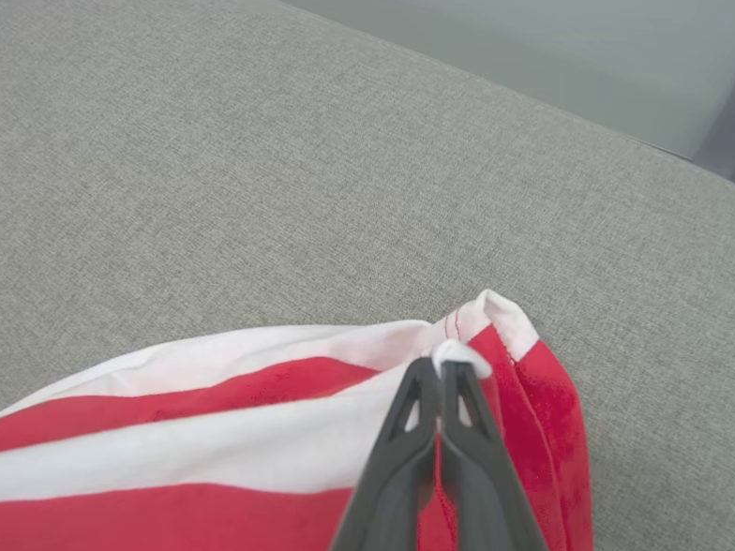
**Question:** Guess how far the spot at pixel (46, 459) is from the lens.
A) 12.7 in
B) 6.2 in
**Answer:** B

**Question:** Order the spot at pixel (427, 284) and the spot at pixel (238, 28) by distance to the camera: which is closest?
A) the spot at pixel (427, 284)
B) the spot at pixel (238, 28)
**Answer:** A

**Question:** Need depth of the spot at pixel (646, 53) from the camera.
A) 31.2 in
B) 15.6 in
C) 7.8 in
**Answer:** B

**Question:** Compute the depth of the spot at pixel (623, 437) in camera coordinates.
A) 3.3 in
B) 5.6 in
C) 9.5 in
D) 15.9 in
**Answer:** B

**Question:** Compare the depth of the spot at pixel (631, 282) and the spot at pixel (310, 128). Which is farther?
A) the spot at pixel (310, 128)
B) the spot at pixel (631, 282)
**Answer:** A

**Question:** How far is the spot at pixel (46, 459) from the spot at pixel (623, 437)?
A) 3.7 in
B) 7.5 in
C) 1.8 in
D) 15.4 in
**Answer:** B

